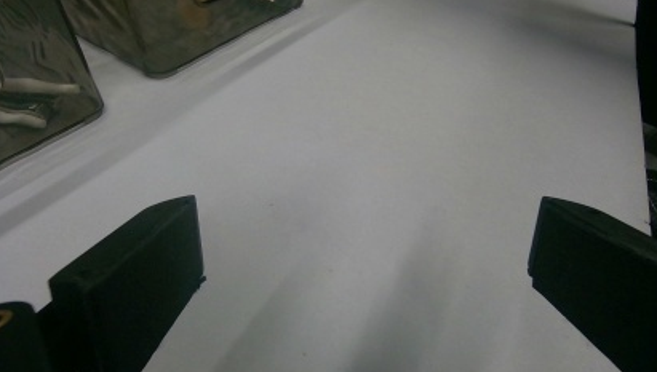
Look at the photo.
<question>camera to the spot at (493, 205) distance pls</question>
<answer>0.174 m</answer>
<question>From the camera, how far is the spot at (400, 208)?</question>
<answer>0.165 m</answer>
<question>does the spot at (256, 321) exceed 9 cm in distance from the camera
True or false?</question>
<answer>true</answer>
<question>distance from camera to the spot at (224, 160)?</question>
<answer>0.169 m</answer>
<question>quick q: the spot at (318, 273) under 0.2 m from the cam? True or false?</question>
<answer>true</answer>
